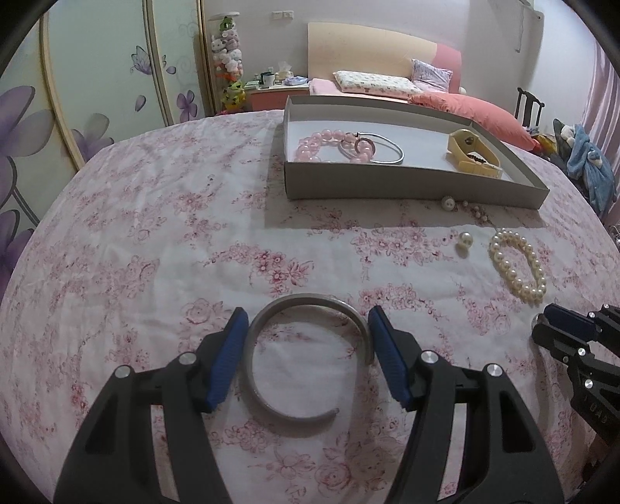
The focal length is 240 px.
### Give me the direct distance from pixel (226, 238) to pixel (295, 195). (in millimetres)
62 mm

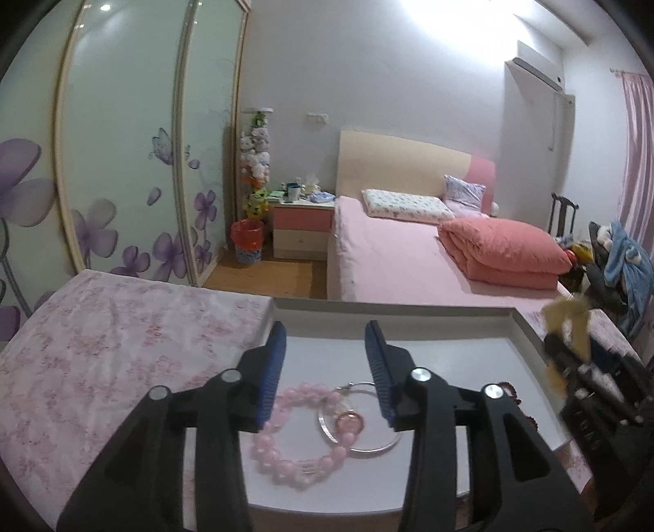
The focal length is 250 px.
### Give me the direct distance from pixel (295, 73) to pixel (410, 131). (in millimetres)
1064 mm

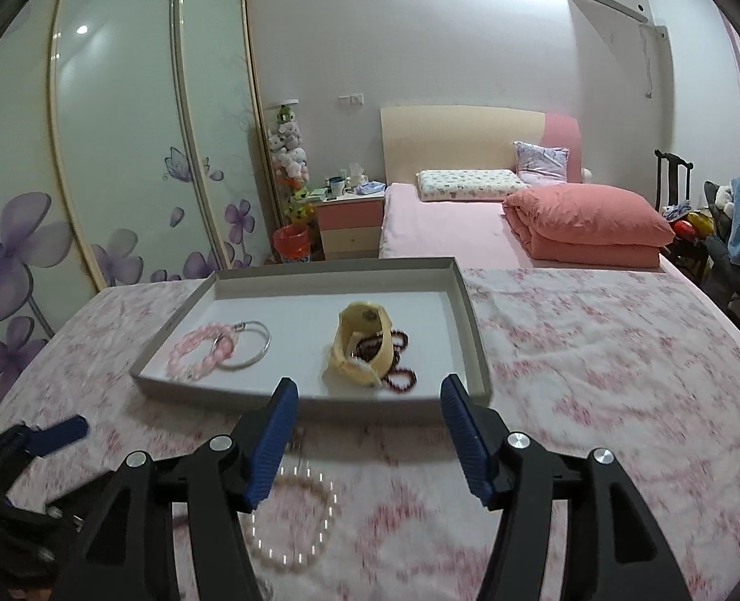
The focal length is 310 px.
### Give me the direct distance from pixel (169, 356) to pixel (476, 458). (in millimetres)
329 mm

